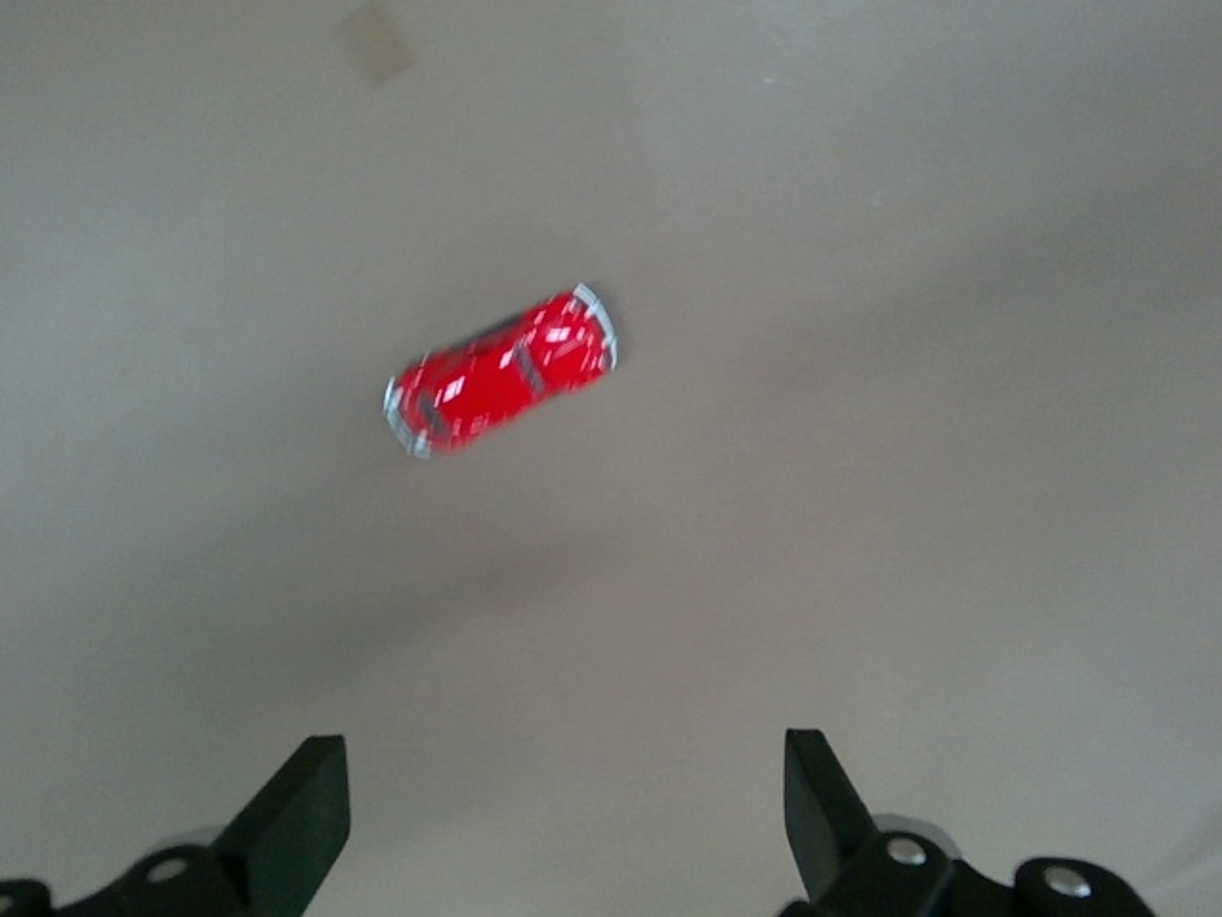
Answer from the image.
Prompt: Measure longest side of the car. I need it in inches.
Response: In real life, the car is about 4.9 inches long.

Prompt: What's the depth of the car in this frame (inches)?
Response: The car sits 14.0 inches from the camera.

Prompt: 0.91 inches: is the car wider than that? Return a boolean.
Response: true

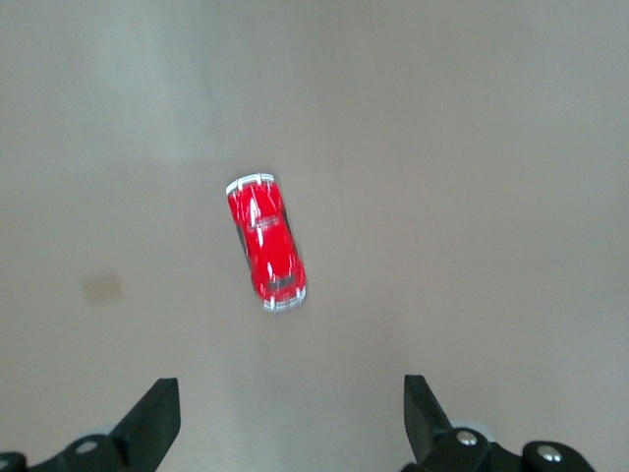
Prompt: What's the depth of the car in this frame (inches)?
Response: The car sits 12.5 inches from the camera.

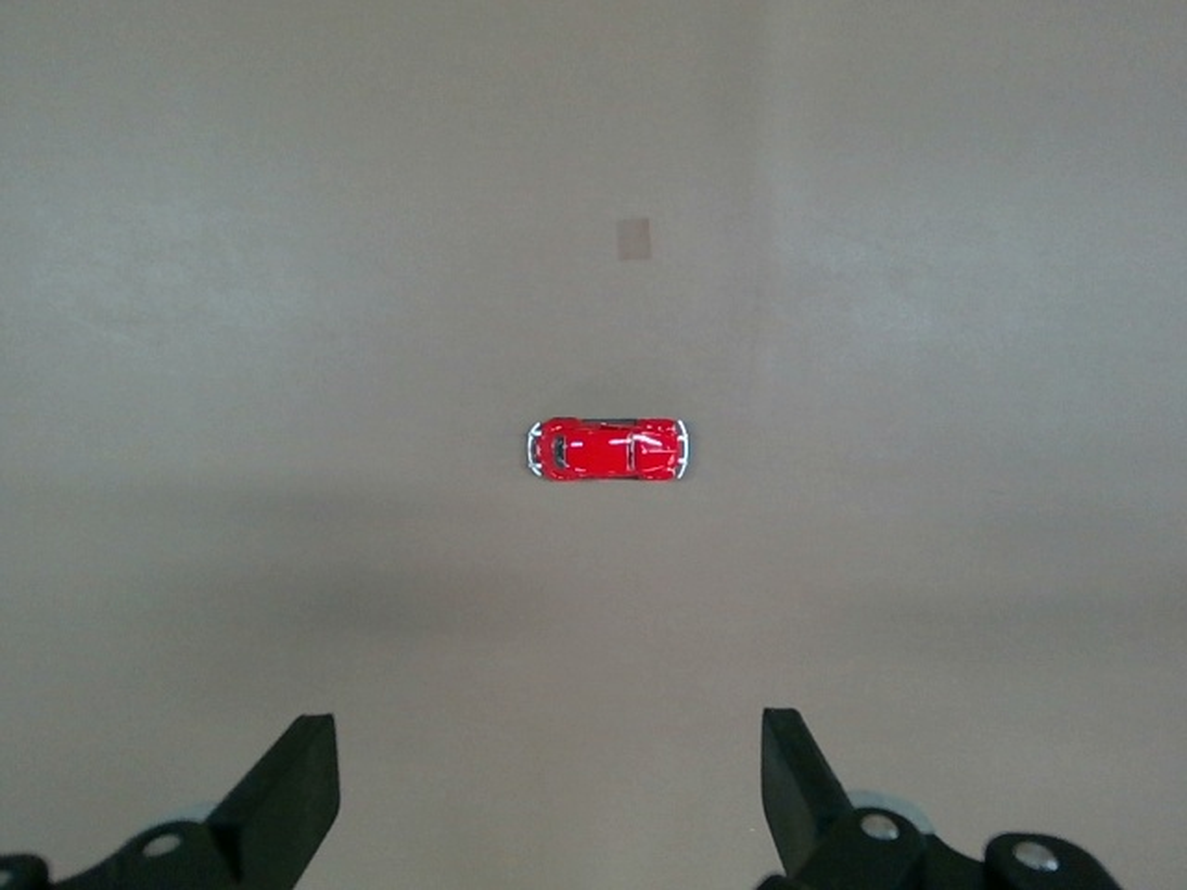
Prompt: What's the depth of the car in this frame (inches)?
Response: The car sits 20.1 inches from the camera.

